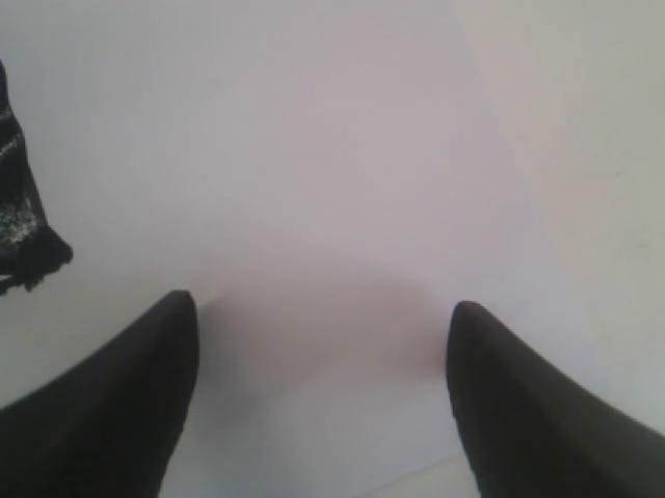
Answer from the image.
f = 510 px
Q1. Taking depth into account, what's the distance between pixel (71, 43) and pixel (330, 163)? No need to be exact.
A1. roughly 0.08 m

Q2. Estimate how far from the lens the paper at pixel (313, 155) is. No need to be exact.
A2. Somewhere near 0.14 m.

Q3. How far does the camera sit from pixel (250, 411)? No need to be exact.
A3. Close to 0.13 m.

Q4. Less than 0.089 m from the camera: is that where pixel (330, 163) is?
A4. Nope

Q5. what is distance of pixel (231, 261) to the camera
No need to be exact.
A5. Depth: 0.13 m.

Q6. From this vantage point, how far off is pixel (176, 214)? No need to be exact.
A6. 0.13 m, roughly.

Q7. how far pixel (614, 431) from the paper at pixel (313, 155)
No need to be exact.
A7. They're about 0.09 m apart.

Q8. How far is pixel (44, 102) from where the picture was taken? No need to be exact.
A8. Depth: 0.14 m.

